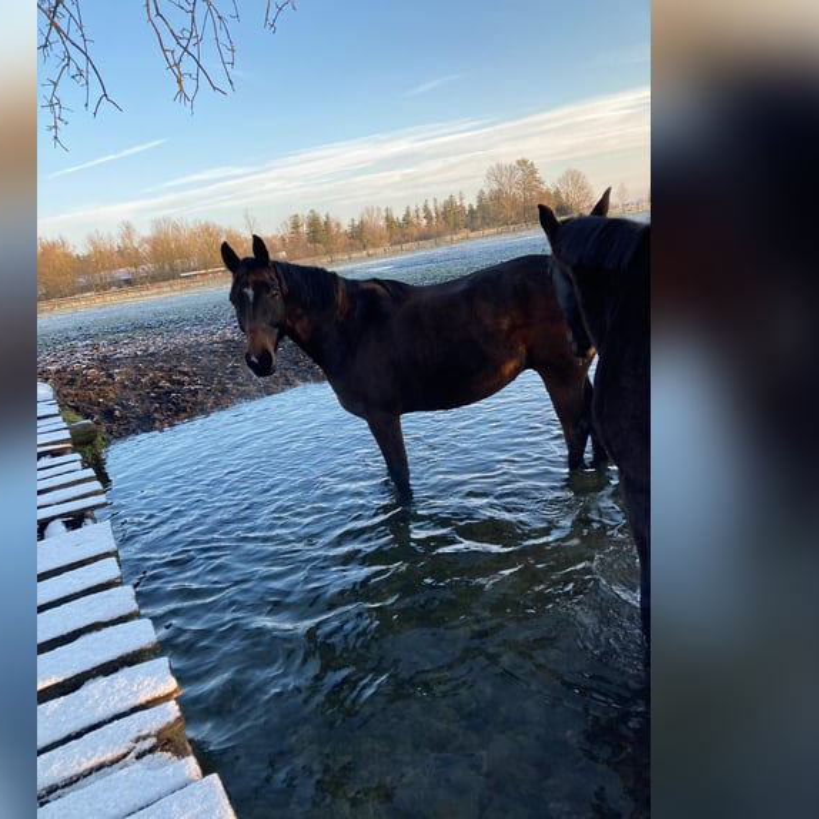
The z-distance from the camera to the second dark horse seen at <415, 341> is 4.03 meters.
